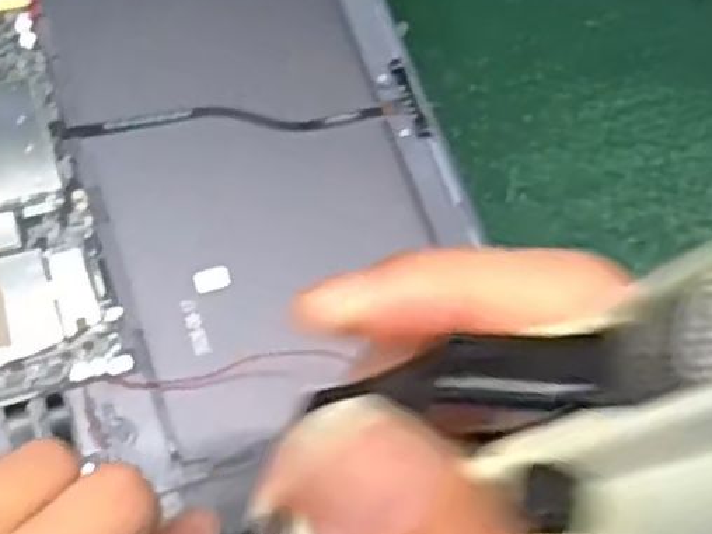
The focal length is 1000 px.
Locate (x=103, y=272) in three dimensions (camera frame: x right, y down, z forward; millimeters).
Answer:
(-72, 2, 277)

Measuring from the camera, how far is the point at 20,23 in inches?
11.53

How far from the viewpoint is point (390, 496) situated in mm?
134

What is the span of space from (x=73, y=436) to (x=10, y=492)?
4.9 centimetres

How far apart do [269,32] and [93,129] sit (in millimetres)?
67

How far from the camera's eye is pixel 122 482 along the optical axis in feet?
0.70

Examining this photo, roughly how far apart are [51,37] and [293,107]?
0.258ft

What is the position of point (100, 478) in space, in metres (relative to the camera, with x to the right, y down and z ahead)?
(-0.055, 0.046, 0.213)

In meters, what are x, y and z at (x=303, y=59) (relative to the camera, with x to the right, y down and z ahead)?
(-0.017, -0.066, 0.317)

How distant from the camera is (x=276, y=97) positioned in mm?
312

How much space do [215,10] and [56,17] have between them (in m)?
0.05

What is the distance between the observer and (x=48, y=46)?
29.3 centimetres

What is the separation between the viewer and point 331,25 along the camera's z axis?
1.049 feet

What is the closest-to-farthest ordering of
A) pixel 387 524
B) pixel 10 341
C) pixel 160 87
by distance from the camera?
pixel 387 524, pixel 10 341, pixel 160 87

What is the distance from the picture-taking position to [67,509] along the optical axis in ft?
0.69

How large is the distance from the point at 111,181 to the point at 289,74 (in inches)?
2.67

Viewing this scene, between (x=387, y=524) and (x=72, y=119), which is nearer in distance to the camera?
(x=387, y=524)

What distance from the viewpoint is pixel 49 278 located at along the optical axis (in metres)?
0.27

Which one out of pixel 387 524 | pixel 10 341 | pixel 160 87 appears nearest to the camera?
pixel 387 524

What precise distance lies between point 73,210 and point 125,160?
23 millimetres

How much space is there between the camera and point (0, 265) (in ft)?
0.88

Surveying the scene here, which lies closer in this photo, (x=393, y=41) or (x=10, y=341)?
(x=10, y=341)
